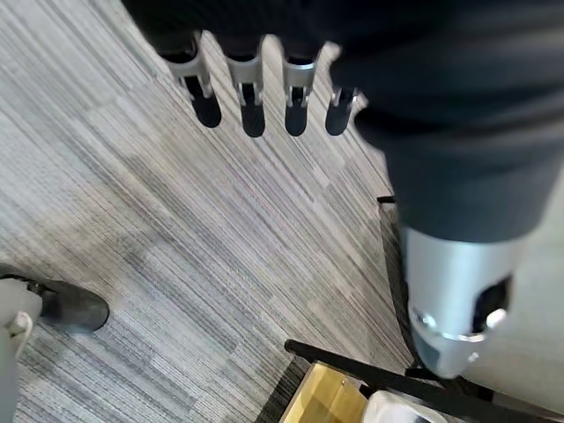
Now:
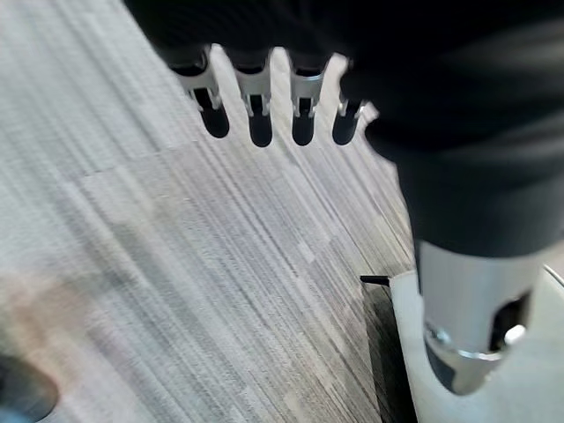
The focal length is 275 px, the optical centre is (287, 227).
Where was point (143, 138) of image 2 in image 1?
[136, 64]
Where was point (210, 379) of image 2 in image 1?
[240, 291]
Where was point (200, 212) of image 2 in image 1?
[208, 141]
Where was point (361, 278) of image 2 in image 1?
[378, 199]
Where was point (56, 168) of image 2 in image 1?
[59, 104]
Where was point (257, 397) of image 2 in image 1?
[283, 306]
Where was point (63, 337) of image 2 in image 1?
[103, 262]
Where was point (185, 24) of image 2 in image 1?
on the gripper
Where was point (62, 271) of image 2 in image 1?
[88, 206]
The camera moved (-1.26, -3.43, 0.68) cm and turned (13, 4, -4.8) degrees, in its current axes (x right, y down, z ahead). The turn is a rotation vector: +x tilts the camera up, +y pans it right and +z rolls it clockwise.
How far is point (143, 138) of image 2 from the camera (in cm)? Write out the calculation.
Same point in image 1: (136, 64)
Lens distortion: small
Without the rotation = (136, 64) rotated by (-13, -4, 4.8) degrees = (139, 124)
Parallax in y = 124 - 138 = -14 px
Pixels from centre = 124 - 227 = -103 px
Depth = (focal length * move down - pixels from centre * move ahead) / parallax = (275 * (-3.43) - (-103) * 0.68) / (-14) = (-943.25 - (-70.04)) / (-14) = -873.21 / (-14) = 62.4 cm
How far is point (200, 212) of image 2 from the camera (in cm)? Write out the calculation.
Same point in image 1: (208, 141)
Lens distortion: small
Without the rotation = (208, 141) rotated by (-13, -4, 4.8) degrees = (196, 198)
Parallax in y = 198 - 212 = -14 px
Pixels from centre = 198 - 227 = -29 px
Depth = (focal length * move down - pixels from centre * move ahead) / parallax = (275 * (-3.43) - (-29) * 0.68) / (-14) = (-943.25 - (-19.72)) / (-14) = -923.53 / (-14) = 66.0 cm
